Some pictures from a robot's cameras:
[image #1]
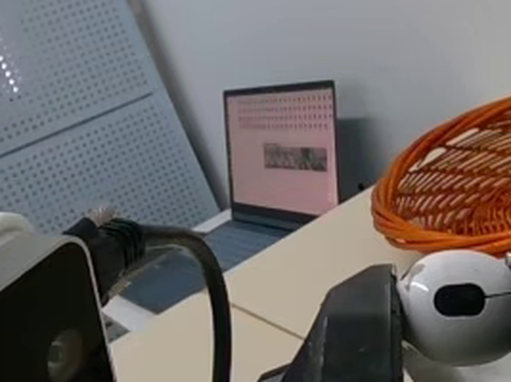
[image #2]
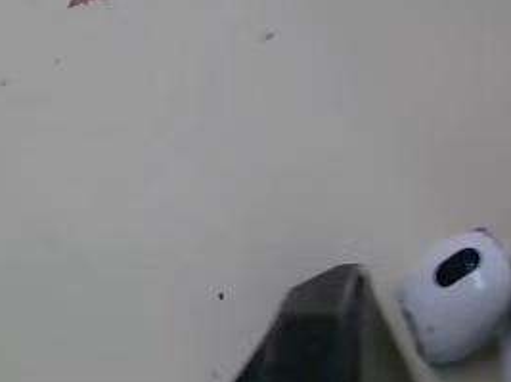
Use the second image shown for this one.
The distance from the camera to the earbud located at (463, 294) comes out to 92 mm.
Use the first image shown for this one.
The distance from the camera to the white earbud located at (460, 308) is 90 mm.
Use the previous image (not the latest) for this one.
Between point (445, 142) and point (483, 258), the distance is 543 mm.
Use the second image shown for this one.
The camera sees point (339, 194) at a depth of 105 mm.
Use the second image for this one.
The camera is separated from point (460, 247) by 96 mm.
